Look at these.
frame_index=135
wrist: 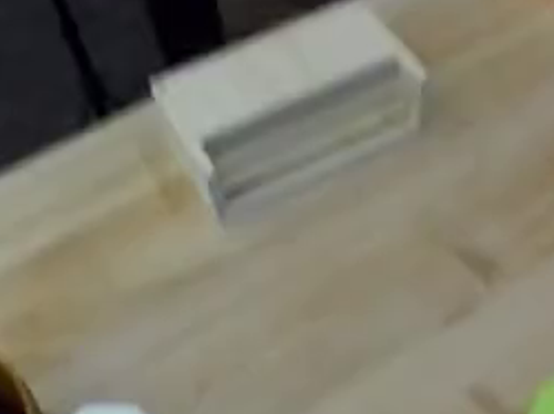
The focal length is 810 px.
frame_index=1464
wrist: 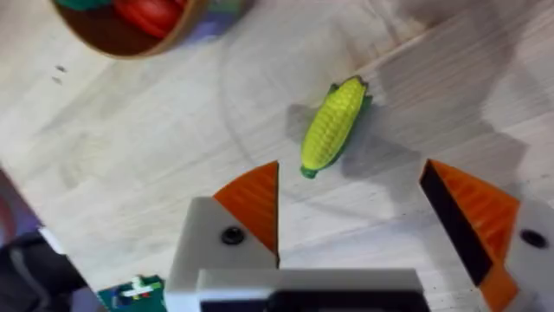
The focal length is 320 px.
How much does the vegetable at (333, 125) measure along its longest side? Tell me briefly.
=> In the real world, the longest dimension of the vegetable at (333, 125) is about 3.7in.
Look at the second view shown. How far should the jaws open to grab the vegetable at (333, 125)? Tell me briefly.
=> To fit around the vegetable at (333, 125), the fingers should spread 1.3in.
